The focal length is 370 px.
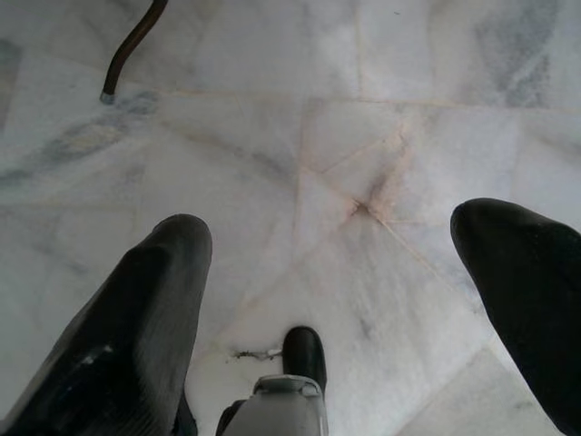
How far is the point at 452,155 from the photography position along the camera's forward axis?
2.272 feet

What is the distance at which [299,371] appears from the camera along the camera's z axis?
1.949 feet

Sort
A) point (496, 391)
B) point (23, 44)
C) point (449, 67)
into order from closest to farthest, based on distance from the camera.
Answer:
point (496, 391) → point (449, 67) → point (23, 44)

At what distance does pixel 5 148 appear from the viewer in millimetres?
789

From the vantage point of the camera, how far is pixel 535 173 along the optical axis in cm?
68.2

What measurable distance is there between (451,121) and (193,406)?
0.709 metres

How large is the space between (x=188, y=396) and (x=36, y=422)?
2.151ft

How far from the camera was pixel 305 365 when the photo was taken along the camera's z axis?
0.598 metres

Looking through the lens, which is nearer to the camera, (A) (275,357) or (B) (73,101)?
(A) (275,357)

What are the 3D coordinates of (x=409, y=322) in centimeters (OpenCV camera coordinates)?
(20.8, 18.4, 63.9)

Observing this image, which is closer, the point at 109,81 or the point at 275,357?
the point at 275,357

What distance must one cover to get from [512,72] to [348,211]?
43.8 centimetres

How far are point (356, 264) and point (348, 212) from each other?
0.321ft

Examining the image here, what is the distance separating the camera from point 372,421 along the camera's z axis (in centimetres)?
61.6

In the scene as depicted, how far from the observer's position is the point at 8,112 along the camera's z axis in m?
0.820

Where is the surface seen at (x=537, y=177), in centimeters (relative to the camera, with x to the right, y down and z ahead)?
(46.2, -7.3, 68.0)

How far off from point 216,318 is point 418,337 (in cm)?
35.7

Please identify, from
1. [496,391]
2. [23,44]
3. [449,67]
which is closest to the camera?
[496,391]

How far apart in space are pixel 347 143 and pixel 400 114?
120 mm

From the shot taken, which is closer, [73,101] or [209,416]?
[209,416]

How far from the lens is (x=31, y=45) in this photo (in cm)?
86.5

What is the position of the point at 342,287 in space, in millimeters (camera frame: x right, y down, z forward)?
(93, 127, 656)

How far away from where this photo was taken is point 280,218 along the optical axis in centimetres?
68.6
